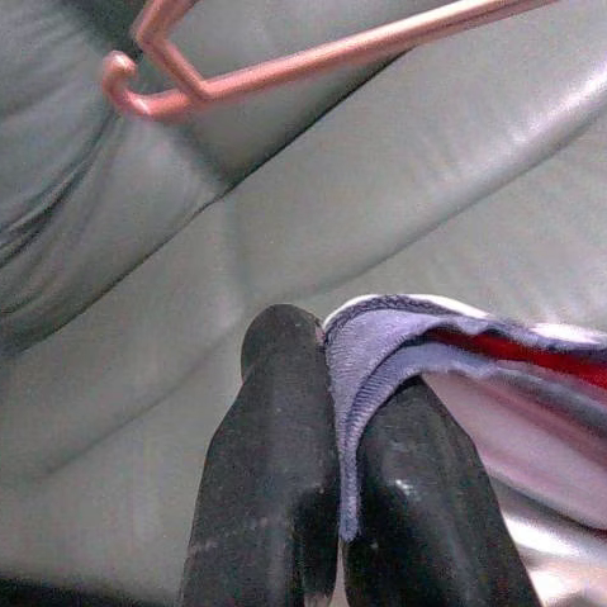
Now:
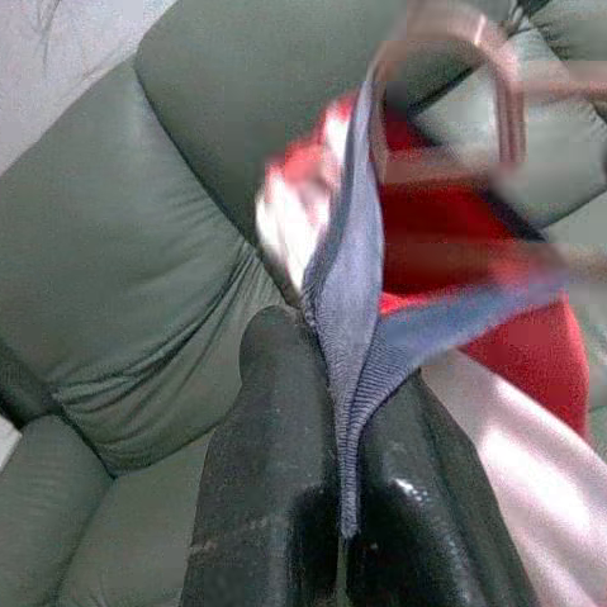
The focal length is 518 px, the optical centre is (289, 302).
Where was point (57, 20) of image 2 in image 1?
out of view
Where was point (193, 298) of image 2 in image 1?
[68, 137]
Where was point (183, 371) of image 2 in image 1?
[71, 225]
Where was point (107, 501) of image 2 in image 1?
[11, 376]
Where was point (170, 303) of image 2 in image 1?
[41, 145]
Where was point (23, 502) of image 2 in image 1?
out of view
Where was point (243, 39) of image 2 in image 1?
out of view
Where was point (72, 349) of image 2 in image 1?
out of view
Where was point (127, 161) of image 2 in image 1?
out of view
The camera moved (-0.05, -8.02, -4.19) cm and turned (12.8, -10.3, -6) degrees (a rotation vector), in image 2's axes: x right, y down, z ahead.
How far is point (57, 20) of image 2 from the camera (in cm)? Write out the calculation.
Same point in image 1: out of view, so can't triangulate
Depth ≈ 95.8 cm
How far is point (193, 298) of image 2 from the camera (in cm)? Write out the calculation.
Same point in image 1: (68, 137)
Lens distortion: small
Corrected for the turn = (68, 137) rotated by (-12.8, 10.3, 6) degrees = (189, 248)
Shift in y = 248 − 298 = -50 px
Pixels from centre = 248 − 302 = -54 px
Depth = (focal length × move down − pixels from centre × move ahead) / shift = (518 × (-8.02) − (-54) × (-4.19)) / (-50) = (-4154.36 − 226.26) / (-50) = -4380.62 / (-50) = 87.6 cm
